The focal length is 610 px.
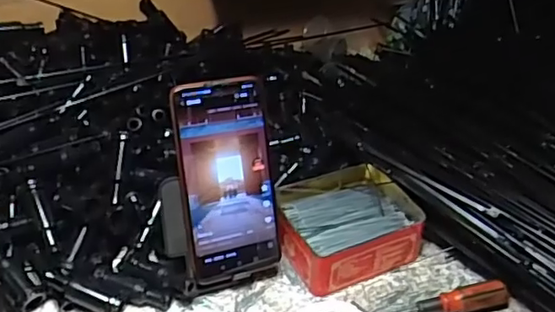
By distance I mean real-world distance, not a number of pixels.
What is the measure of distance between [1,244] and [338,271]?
0.284m

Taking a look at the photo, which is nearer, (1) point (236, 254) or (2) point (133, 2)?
(1) point (236, 254)

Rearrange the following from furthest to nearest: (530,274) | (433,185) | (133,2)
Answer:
(133,2), (433,185), (530,274)

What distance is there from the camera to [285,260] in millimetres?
562

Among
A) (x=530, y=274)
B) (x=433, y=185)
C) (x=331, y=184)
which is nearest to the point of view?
(x=530, y=274)

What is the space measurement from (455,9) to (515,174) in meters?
0.296

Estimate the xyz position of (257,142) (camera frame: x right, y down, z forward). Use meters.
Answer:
(-0.016, -0.011, 0.514)

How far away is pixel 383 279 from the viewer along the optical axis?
55.5 cm

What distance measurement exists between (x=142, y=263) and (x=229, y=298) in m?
0.083

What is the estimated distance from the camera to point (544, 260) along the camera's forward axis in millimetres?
495

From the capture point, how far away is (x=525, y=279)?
50.1cm

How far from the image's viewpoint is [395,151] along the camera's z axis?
0.592 meters

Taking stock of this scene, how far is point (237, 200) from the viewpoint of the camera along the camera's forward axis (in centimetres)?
51.7

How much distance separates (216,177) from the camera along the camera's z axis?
1.664 feet

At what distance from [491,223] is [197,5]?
437mm

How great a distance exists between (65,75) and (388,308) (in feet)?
1.288

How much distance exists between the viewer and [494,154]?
545 millimetres

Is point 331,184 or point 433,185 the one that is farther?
point 331,184

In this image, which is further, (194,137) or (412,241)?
(412,241)

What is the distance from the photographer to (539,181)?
516 mm

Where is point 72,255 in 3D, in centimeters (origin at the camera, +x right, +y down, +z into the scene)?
(-17.0, 8.2, 52.8)

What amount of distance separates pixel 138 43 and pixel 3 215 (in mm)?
241

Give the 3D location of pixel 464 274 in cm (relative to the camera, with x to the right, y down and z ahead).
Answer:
(17.6, 11.1, 56.2)
